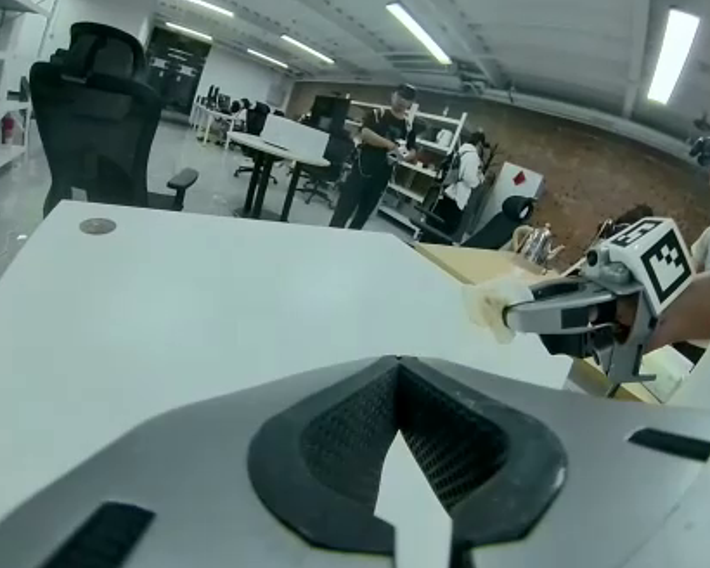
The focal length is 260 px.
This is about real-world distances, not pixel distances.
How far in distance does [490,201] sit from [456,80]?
2169 millimetres

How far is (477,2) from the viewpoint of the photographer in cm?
150.2

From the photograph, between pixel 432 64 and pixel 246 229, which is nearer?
pixel 246 229

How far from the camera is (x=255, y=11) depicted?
303.6 centimetres

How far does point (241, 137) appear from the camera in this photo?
1.939m

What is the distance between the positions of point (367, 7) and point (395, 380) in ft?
13.982

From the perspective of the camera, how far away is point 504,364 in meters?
0.372

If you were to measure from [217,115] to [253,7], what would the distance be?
211.5 centimetres

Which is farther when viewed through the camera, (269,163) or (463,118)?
(463,118)

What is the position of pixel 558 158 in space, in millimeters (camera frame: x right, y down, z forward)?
(2714, -1599, 2601)

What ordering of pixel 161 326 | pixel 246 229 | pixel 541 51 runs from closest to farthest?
pixel 161 326 → pixel 246 229 → pixel 541 51

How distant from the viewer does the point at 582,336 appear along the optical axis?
20.2cm

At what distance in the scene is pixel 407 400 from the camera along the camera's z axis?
106 millimetres

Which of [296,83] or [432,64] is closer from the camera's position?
[432,64]

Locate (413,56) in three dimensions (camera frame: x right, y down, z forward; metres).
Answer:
(0.828, -3.568, 3.097)

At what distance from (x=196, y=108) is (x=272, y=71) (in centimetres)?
186.7

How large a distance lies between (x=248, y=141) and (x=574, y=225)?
3.791 meters

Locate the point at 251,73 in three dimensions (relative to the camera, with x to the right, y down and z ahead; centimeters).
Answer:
(-220.8, -402.0, 406.5)

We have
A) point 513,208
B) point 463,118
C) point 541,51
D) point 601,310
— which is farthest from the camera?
point 463,118

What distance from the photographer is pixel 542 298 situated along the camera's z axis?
0.226 meters

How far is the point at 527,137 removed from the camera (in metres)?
2.835

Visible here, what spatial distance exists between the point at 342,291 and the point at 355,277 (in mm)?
62

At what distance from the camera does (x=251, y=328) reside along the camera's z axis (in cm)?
29.3
